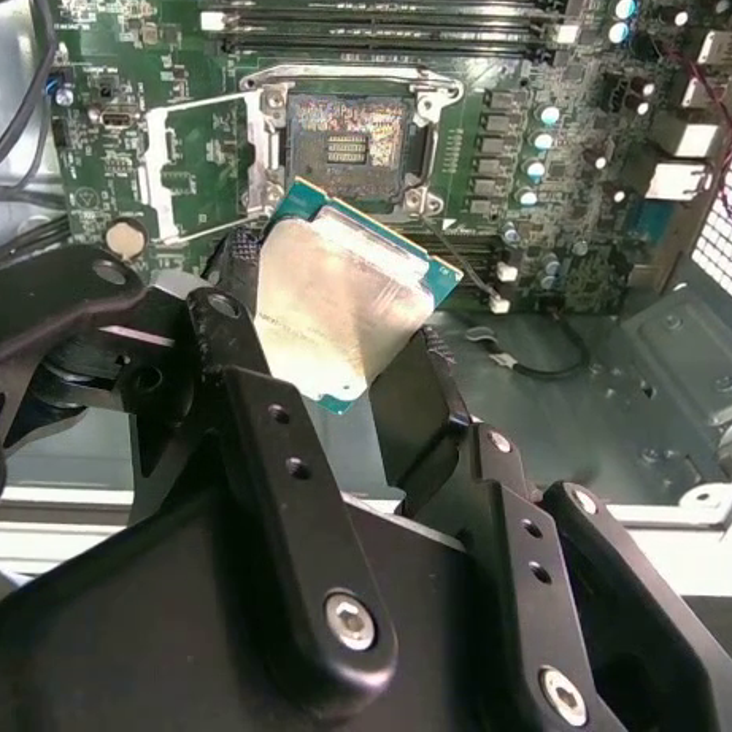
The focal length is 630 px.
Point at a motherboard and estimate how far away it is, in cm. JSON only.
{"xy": [508, 116], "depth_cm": 29.4}
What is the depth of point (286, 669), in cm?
6.0
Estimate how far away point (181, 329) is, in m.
0.11
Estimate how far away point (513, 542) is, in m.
0.09
